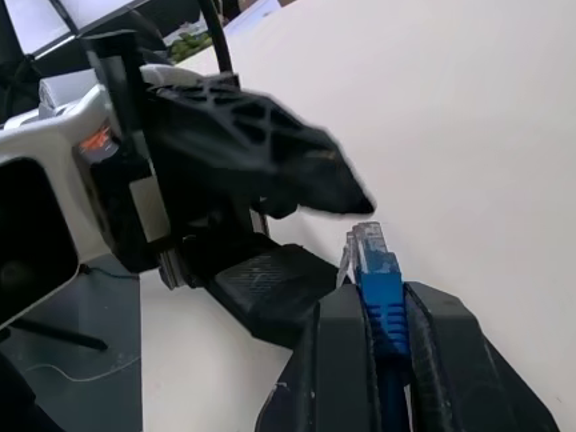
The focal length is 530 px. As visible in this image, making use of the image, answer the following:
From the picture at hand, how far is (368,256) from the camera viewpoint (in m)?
0.10

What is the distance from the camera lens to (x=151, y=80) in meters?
0.15

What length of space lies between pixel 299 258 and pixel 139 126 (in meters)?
0.06

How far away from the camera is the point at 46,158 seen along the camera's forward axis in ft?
0.50

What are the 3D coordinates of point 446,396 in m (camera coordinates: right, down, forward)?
(0.019, 0.022, 0.061)

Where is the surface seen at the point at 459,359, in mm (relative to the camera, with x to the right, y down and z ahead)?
(22, 19, 66)

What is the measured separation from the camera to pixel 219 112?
0.13 m

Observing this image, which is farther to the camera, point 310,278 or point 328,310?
point 310,278

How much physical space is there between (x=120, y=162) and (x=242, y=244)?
4.5 cm

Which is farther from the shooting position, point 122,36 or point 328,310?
point 122,36

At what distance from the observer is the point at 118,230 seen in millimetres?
149

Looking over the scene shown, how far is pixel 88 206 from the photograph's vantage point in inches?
6.08

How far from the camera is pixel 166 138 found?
0.14m

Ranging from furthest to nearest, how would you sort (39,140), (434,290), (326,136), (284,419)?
1. (39,140)
2. (326,136)
3. (434,290)
4. (284,419)

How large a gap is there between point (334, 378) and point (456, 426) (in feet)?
0.05

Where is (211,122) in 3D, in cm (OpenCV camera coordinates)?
(-1.8, -2.2, 13.1)

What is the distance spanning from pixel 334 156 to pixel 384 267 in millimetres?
35

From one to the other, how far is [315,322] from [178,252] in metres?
0.09

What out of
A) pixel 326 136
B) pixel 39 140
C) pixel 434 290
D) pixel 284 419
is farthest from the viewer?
pixel 39 140

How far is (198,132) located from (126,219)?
34 millimetres

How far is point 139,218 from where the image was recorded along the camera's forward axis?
0.15m

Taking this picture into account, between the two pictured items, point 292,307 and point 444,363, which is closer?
point 444,363

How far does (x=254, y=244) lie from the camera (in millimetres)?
171
